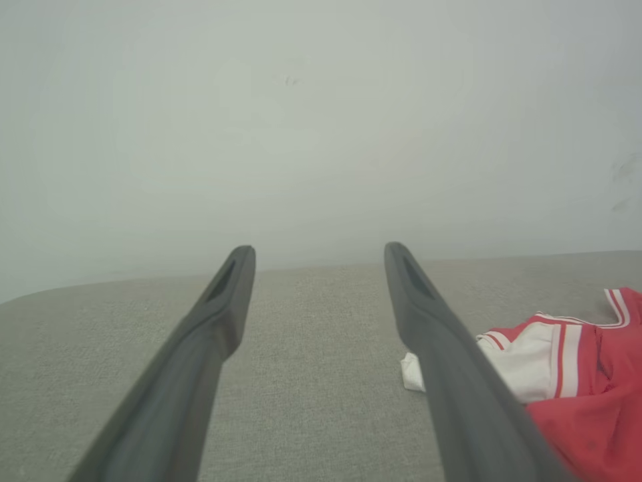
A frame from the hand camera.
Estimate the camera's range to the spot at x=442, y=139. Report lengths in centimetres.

60.4 cm

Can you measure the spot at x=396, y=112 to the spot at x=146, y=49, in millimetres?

418 mm

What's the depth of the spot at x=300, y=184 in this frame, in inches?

24.1 in

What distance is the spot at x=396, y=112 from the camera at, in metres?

0.576 m

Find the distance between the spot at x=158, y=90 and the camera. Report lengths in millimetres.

527 mm

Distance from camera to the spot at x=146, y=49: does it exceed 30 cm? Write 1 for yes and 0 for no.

1

